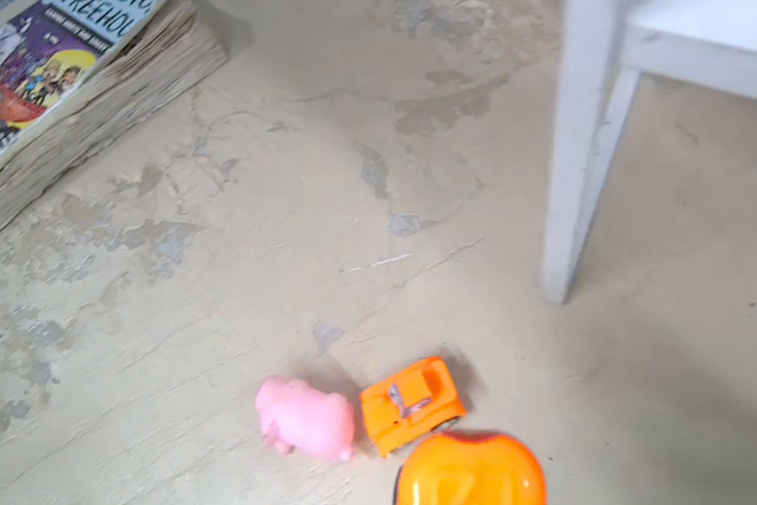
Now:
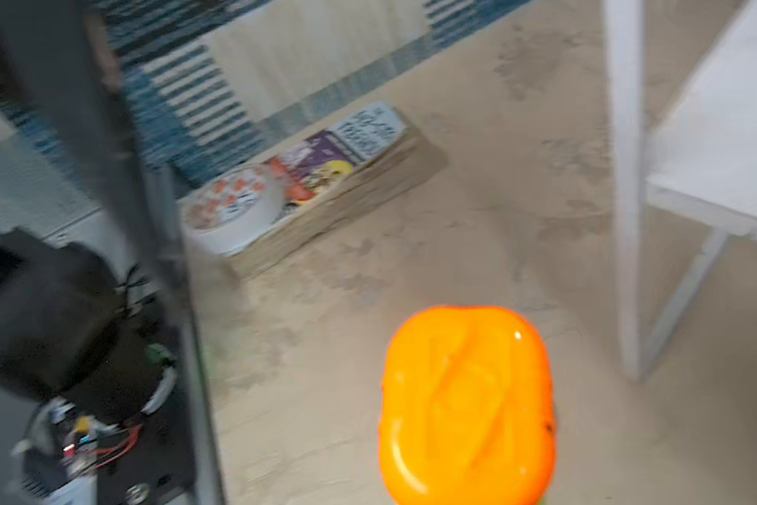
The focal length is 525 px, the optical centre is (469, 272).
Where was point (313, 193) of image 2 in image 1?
[40, 107]
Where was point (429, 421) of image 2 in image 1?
moved
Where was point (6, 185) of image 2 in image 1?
out of view
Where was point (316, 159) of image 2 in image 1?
[34, 52]
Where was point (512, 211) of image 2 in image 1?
[355, 97]
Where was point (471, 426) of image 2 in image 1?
moved
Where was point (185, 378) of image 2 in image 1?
out of view
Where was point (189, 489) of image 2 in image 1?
out of view
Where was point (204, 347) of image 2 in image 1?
out of view
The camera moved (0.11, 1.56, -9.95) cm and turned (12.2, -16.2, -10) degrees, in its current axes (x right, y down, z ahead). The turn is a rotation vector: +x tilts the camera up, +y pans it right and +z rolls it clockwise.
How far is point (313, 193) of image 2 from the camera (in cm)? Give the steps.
Same point in image 1: (40, 107)
Lens distortion: small, but non-square pixels can throw off triangulation
Estimated depth ~ 48.2 cm
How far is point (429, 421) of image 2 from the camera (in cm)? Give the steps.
Same point in image 1: it moved, so can't triangulate
Estimated depth ~ 7.1 cm
